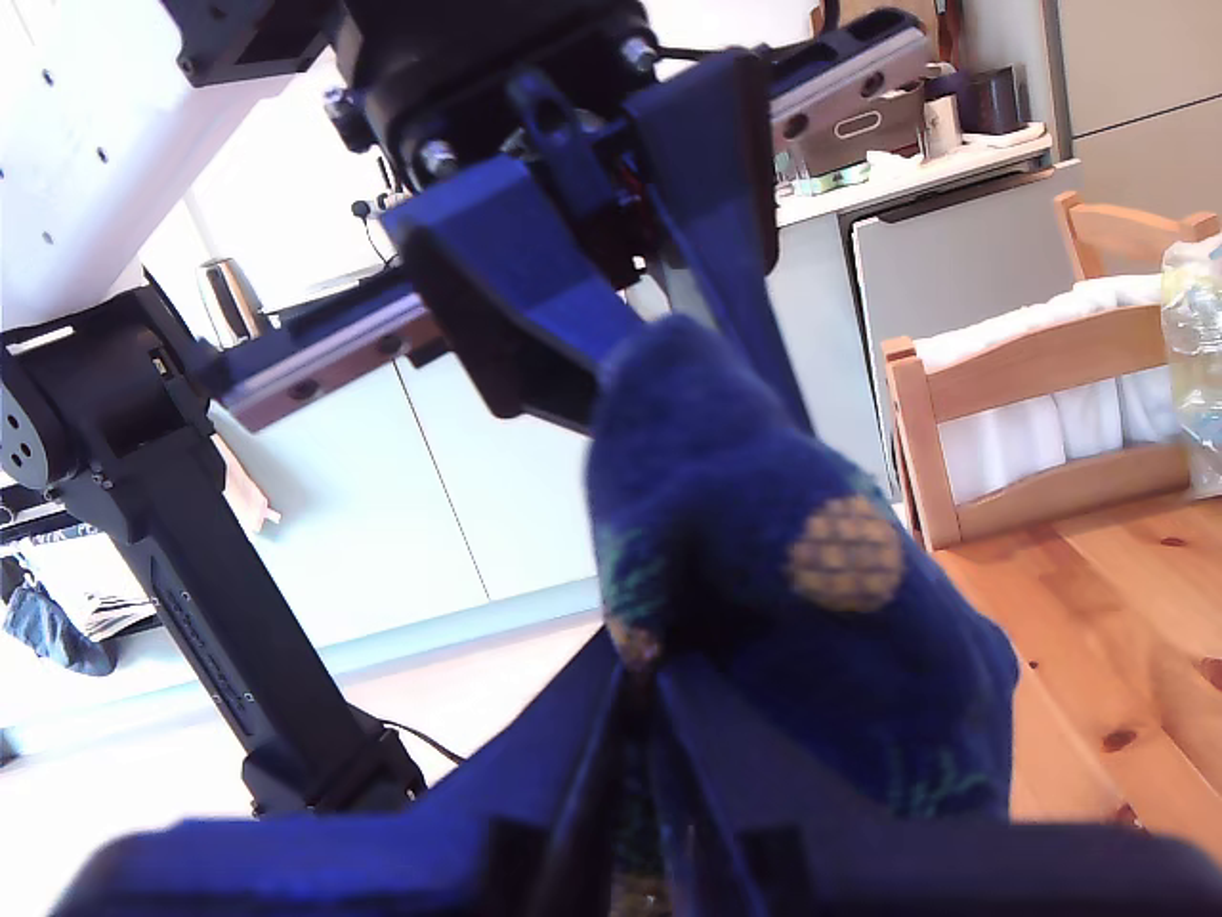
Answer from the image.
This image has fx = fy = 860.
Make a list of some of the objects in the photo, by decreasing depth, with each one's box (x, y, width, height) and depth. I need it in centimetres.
- blue jeans: [4, 585, 111, 91], 239.7 cm
- white dishwasher: [852, 160, 231, 335], 191.3 cm
- white cloth: [962, 122, 84, 27], 179.8 cm
- white cloth: [915, 275, 263, 229], 81.1 cm
- wooden chair: [884, 193, 336, 357], 77.0 cm

